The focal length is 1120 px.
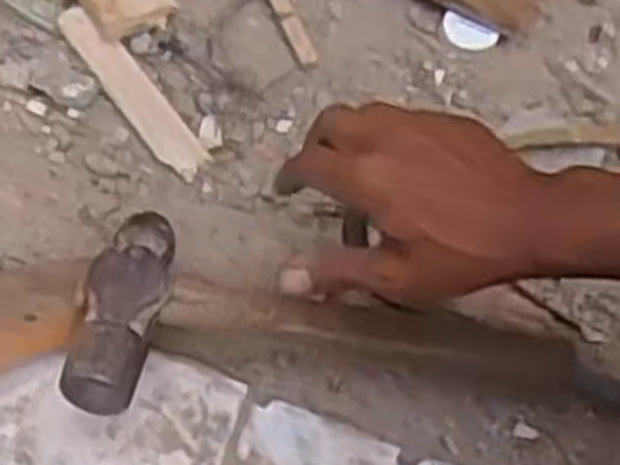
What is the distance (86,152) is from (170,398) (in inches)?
7.46

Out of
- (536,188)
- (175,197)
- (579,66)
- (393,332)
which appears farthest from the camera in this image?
(579,66)

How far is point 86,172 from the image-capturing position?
0.702 meters

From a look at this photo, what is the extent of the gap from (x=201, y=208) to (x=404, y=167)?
0.700 ft

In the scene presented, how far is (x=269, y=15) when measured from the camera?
79.2 cm

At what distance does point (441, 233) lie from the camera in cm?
50.4

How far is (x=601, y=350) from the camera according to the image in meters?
0.666

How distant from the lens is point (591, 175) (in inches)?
19.99

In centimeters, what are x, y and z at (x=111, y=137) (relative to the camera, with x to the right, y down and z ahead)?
(-12.9, -6.2, 71.8)

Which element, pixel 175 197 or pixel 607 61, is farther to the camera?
pixel 607 61

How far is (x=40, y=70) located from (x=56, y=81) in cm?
1.7

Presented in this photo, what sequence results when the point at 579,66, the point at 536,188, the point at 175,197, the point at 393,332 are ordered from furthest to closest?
the point at 579,66
the point at 175,197
the point at 393,332
the point at 536,188

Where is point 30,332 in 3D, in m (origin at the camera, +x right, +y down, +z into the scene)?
(-0.149, 0.054, 0.584)

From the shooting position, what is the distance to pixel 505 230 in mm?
498

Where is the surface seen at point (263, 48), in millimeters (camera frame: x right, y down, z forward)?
(-33, -129, 779)

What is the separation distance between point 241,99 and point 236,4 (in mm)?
86

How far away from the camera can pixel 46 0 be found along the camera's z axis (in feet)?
2.521

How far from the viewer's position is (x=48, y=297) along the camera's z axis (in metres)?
0.597

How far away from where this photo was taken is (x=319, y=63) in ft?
2.548

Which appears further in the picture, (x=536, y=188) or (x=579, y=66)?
(x=579, y=66)

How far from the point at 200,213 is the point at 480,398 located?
20.2 centimetres

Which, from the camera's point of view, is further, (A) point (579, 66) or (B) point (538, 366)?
(A) point (579, 66)

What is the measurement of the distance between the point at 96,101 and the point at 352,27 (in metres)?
0.191
